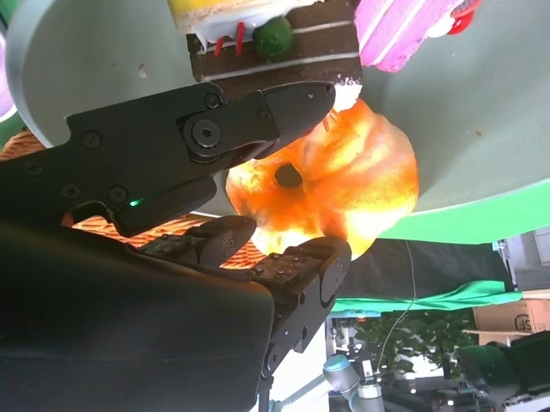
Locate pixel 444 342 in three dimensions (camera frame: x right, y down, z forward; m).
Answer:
(2.015, 1.669, 4.023)

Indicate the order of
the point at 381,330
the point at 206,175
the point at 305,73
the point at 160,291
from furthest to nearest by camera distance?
1. the point at 381,330
2. the point at 305,73
3. the point at 206,175
4. the point at 160,291

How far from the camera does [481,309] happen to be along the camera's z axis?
2.038m

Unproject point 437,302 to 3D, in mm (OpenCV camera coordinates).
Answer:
(487, 299, 1016)

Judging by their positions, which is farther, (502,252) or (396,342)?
(396,342)

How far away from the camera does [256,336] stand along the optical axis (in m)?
0.071

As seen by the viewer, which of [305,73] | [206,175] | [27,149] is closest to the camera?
[206,175]

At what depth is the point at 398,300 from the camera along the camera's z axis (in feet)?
3.179

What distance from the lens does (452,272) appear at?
101.1 cm

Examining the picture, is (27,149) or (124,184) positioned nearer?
(124,184)

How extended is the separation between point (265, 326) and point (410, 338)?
461.9 cm

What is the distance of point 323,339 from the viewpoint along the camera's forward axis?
197.4 centimetres

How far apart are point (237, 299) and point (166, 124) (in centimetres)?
4.2

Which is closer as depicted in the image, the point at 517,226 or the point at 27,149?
the point at 27,149

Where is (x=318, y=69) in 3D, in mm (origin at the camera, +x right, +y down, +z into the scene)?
(13, -44, 108)

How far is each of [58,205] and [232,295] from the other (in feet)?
0.126

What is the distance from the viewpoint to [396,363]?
3.961m

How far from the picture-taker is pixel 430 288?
98.7cm

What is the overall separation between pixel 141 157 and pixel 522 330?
91.41 inches

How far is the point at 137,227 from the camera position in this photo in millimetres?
75

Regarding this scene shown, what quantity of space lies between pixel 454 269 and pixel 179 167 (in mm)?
1110

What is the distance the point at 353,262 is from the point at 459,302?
0.380m

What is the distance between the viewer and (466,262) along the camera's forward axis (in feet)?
3.349
